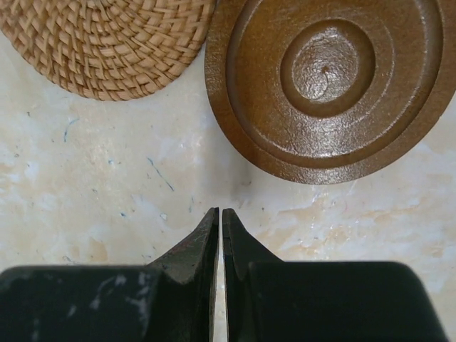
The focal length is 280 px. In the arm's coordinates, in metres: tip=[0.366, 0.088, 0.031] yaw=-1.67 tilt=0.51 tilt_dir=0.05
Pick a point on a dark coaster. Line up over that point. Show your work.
Dark coaster: at (331, 79)
Spot straight below the gripper: (223, 199)
Error right in the picture ≈ 0.051 m
Error up in the picture ≈ 0.067 m
Picture right, in the arm's axes = (cos(yaw), sin(yaw)) = (cos(-1.67), sin(-1.67)) = (-0.099, -0.995)
Picture up, in the arm's axes = (-sin(yaw), cos(yaw)) = (0.995, -0.099)
Move = error right × picture right + error up × picture up = 0.051 × (-0.099, -0.995) + 0.067 × (0.995, -0.099) = (0.062, -0.057) m
Target = tip + move = (0.366, 0.088) + (0.062, -0.057) = (0.428, 0.031) m
Distance to move = √(0.062² + (-0.057)²) = 0.084 m
Lined up before moving (within 0.02 m)? 0.084 ≥ 0.02, so no
